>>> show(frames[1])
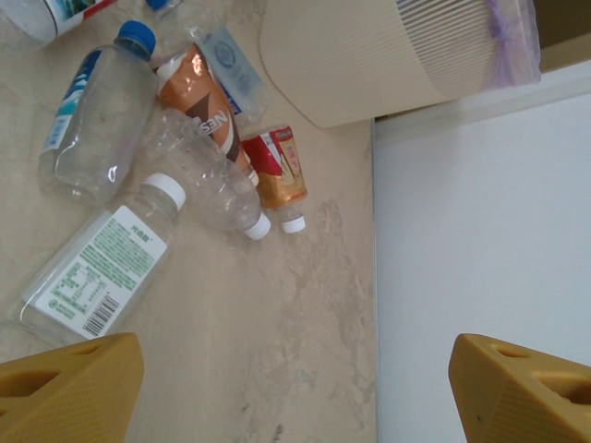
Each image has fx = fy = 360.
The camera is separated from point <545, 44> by 678 millimetres.
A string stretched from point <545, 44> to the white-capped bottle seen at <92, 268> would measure 830 millimetres.
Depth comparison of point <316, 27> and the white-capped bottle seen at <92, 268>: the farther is point <316, 27>.
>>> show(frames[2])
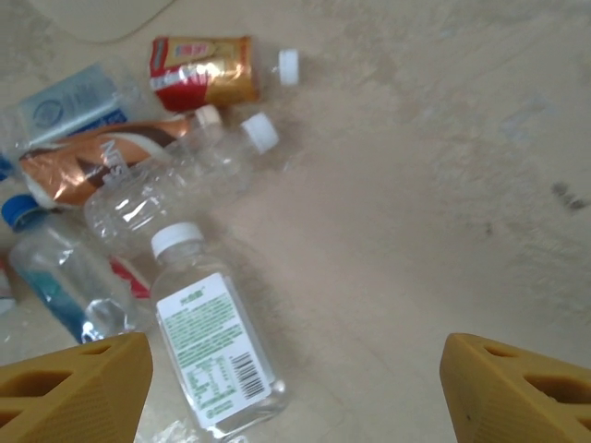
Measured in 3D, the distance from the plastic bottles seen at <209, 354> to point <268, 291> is 72 millimetres.
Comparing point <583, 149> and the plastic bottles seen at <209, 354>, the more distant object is point <583, 149>.
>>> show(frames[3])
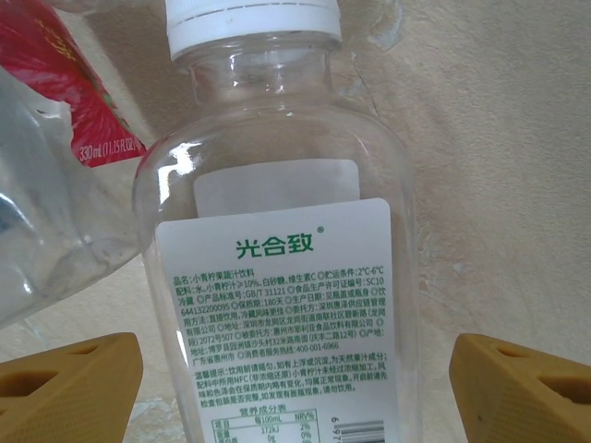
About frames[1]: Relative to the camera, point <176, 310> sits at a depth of 358 millimetres.
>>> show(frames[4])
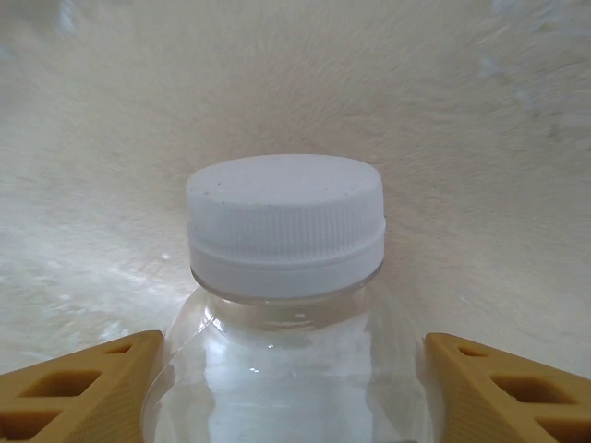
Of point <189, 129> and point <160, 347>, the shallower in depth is point <160, 347>.
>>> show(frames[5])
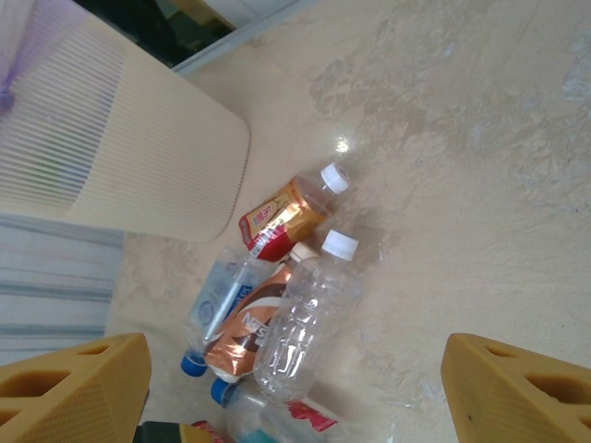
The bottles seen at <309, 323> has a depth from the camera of 331 millimetres.
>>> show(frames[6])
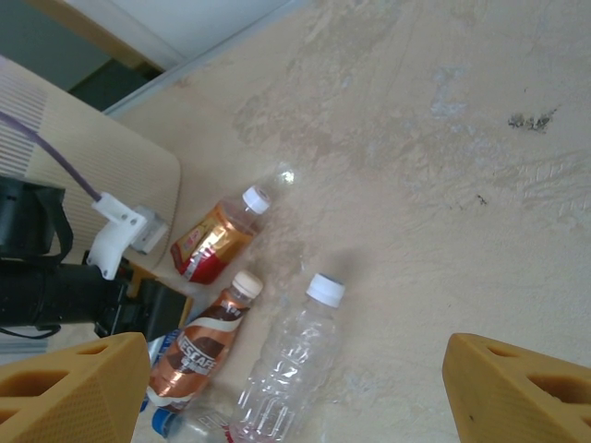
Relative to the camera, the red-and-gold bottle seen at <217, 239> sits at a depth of 397 millimetres.
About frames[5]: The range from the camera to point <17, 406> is 60 millimetres.
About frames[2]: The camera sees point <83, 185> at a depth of 292 millimetres.
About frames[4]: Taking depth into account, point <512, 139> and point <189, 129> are 112 millimetres apart.
